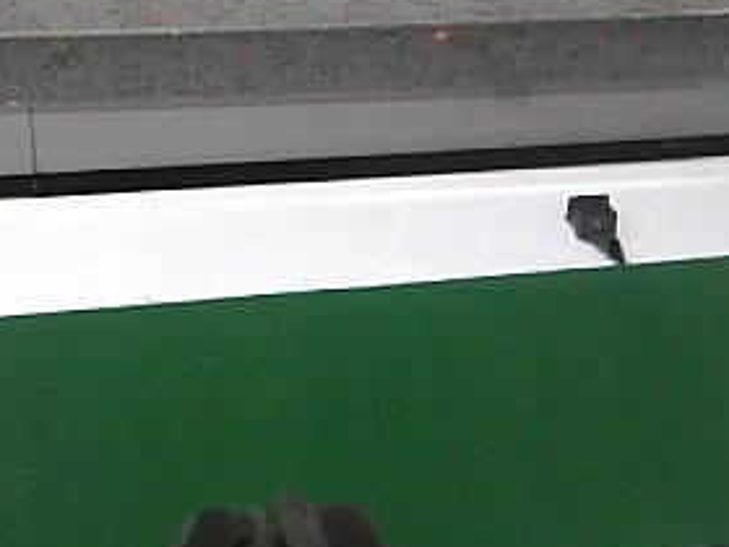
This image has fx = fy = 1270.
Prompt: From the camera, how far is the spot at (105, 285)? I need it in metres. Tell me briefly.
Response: It's roughly 0.613 m from the lens.

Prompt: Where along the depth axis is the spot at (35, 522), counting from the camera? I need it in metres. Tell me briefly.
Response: I'd estimate 0.406 m.

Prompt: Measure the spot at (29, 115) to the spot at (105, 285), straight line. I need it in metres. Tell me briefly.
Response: Somewhere around 0.103 m.

